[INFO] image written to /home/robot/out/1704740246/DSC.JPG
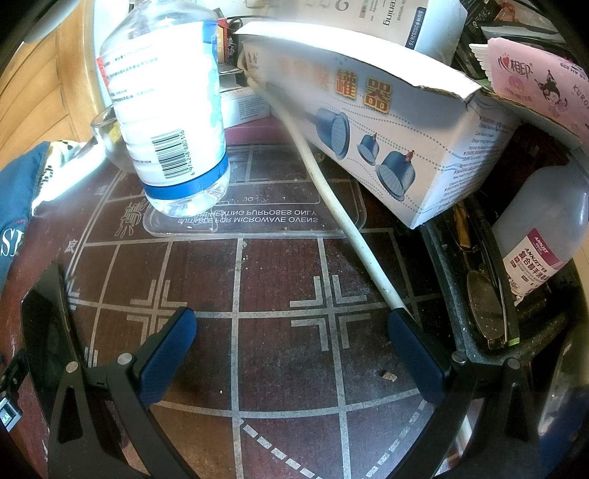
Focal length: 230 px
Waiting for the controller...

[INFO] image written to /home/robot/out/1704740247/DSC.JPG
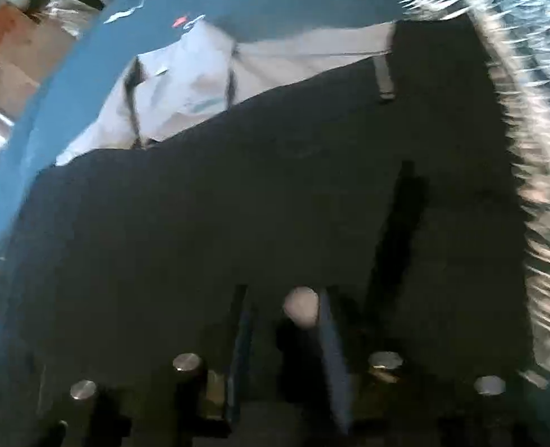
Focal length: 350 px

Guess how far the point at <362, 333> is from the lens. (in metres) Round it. 0.09 m
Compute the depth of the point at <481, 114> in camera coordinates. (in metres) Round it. 0.13 m
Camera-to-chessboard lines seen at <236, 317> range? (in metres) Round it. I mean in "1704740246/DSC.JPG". 0.13 m
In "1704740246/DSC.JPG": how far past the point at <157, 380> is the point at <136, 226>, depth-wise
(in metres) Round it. 0.11 m
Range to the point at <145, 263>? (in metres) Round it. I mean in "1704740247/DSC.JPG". 0.18 m
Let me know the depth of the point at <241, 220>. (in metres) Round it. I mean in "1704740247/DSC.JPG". 0.16 m
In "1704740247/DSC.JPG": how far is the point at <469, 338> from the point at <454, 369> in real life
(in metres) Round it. 0.01 m
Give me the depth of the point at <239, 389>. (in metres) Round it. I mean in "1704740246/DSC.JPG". 0.11 m
